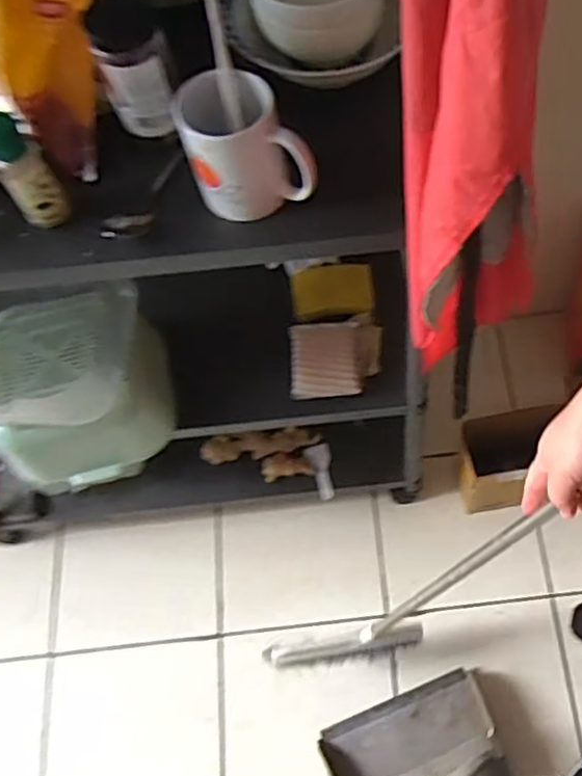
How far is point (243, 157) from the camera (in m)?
0.601
